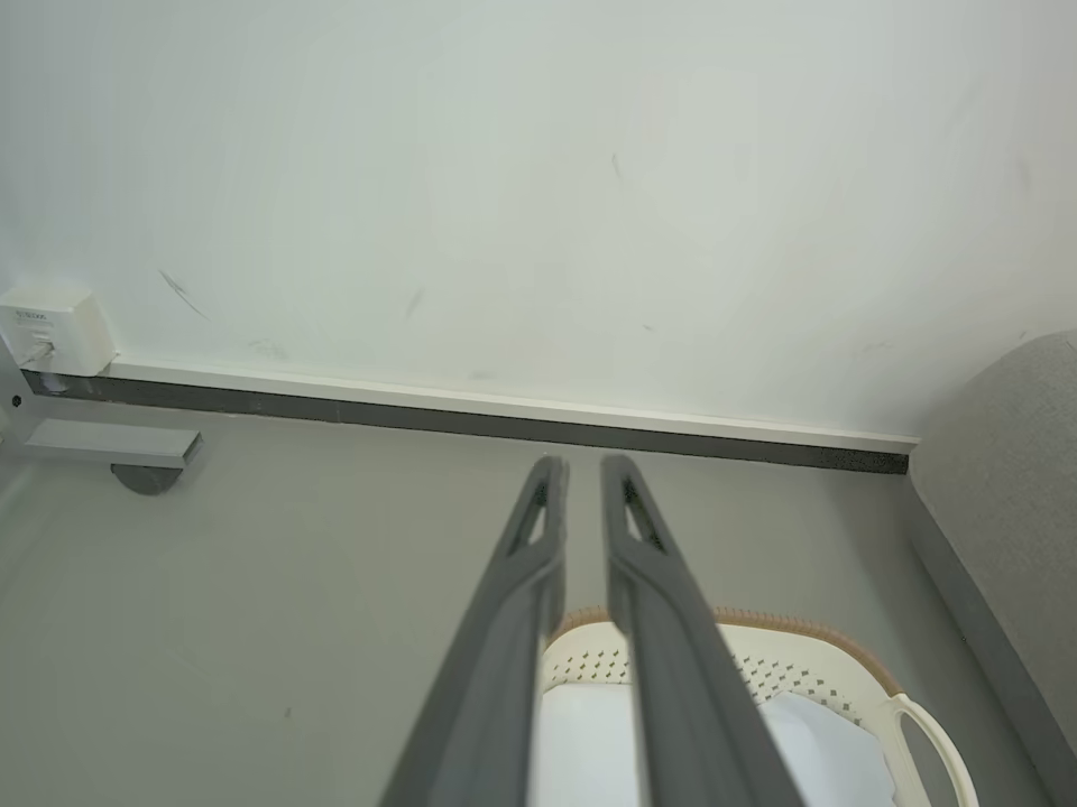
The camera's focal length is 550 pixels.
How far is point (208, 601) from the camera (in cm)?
53.1
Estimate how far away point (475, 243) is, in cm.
59.0
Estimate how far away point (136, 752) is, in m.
0.428
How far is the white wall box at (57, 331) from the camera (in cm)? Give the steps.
Physical size: about 11.0 cm
Edge pixels: (36, 281), (75, 374)
Size in the image = sqrt((75 - 36)^2 + (374 - 281)^2) = 101 px
Depth = focal length * physical size / size in the image = 550 * 11.0 / 101 = 59.9 cm
